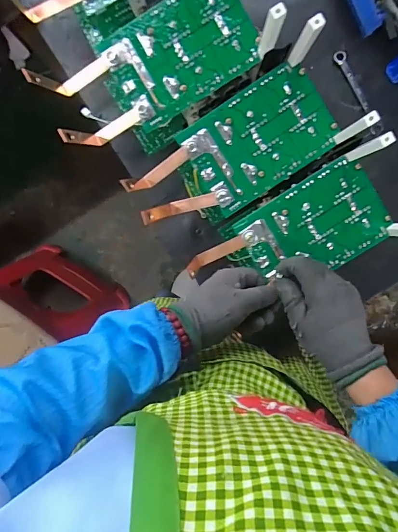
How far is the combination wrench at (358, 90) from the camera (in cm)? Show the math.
Edges: (338, 51), (378, 136)
Actual span across the line of sight ≈ 13.9 cm
Apparent span = sqrt((378 - 338)^2 + (136 - 51)^2) = 94 px
Focal length ≈ 370 px
Distance from the camera = focal length * actual span / apparent span = 370 * 13.9 / 94 = 54.7 cm
